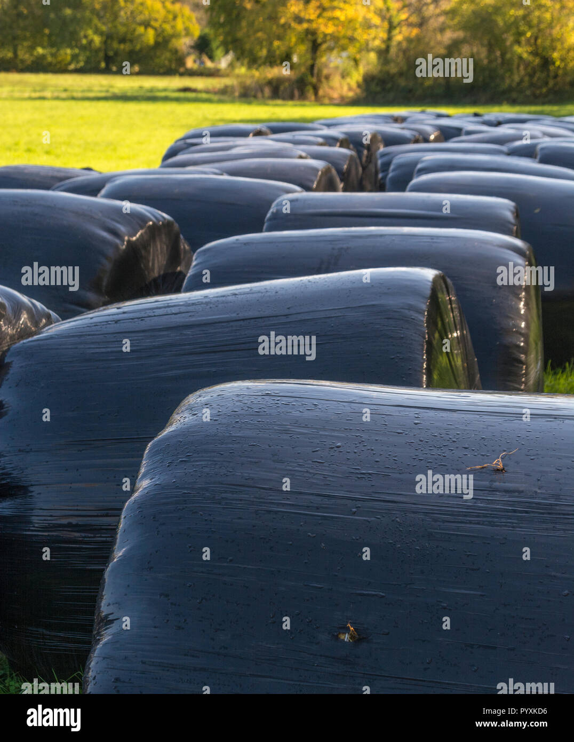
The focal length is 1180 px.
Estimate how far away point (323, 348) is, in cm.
308.8
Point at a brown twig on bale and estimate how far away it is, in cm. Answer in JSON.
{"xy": [494, 462], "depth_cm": 238.7}
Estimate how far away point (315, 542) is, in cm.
230.4
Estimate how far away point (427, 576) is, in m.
2.253
